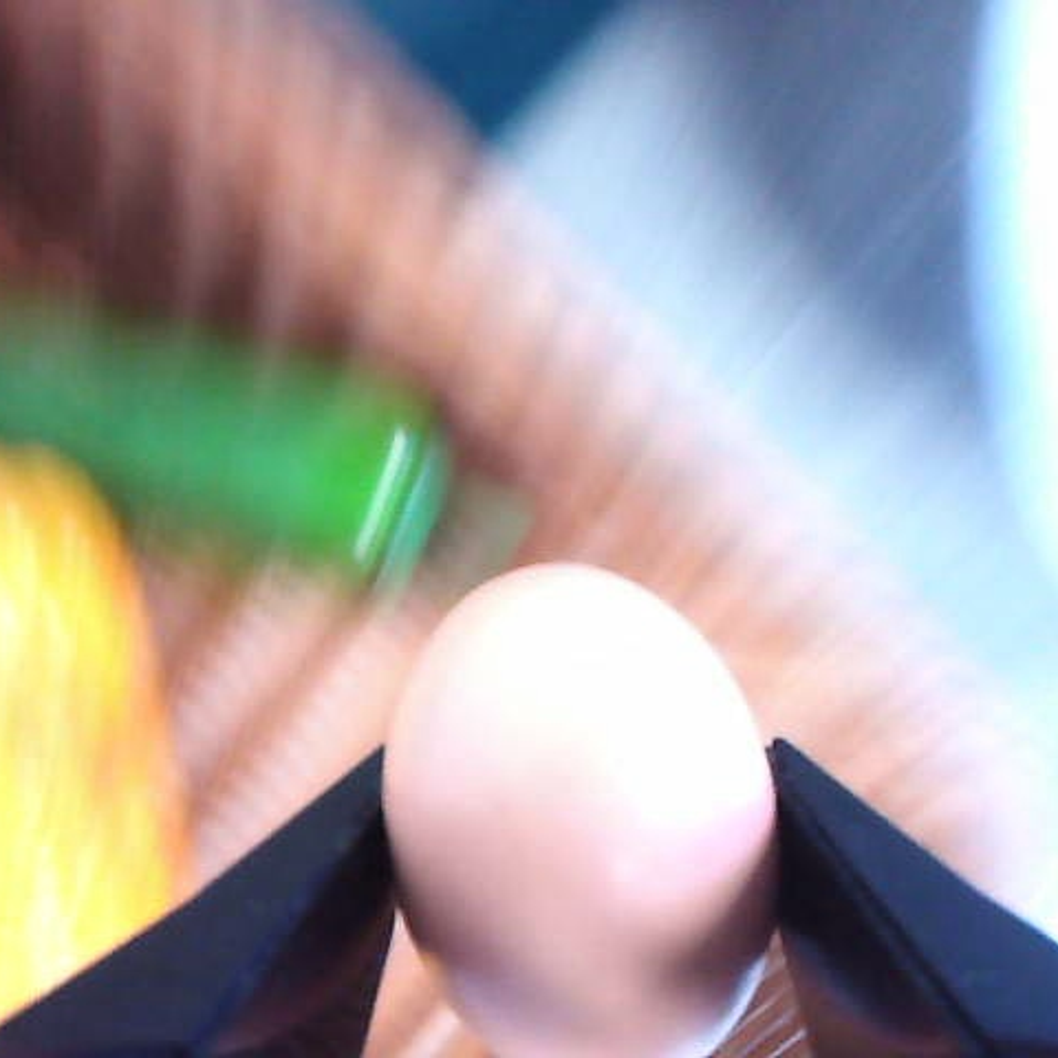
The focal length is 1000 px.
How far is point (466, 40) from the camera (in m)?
0.23
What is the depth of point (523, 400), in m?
0.18
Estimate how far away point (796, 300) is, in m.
0.25
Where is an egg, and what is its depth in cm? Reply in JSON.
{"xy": [583, 805], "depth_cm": 8.8}
